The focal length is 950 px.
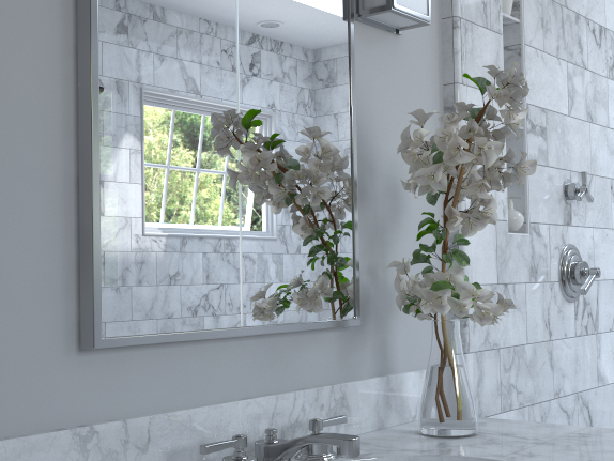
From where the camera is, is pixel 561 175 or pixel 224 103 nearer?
pixel 224 103

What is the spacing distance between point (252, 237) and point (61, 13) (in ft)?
1.69

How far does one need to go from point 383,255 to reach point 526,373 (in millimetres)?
3048

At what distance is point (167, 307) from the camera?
1.52 meters

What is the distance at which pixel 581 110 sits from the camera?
568 cm

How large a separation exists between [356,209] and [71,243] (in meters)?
0.71

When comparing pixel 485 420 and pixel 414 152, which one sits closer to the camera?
pixel 414 152

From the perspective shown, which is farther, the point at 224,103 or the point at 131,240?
the point at 224,103

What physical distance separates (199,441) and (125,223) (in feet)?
1.29

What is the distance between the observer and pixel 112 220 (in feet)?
4.73

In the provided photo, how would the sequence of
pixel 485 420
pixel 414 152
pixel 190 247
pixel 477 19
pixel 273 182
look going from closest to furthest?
1. pixel 190 247
2. pixel 273 182
3. pixel 414 152
4. pixel 485 420
5. pixel 477 19

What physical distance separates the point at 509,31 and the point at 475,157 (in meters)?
4.42

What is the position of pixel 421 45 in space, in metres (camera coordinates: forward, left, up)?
(2.24, -0.27, 0.44)

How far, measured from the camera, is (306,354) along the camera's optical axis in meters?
1.84

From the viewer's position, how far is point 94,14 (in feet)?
4.68

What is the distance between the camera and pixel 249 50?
1712mm

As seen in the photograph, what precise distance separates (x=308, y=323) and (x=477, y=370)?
326 cm

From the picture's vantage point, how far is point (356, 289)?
1936mm

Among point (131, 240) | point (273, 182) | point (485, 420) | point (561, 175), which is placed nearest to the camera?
point (131, 240)

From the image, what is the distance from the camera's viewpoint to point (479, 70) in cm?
574

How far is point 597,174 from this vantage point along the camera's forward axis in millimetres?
5519

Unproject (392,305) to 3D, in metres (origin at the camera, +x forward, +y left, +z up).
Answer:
(2.09, -0.19, -0.16)

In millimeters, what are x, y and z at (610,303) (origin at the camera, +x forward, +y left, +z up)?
(5191, -1648, -396)
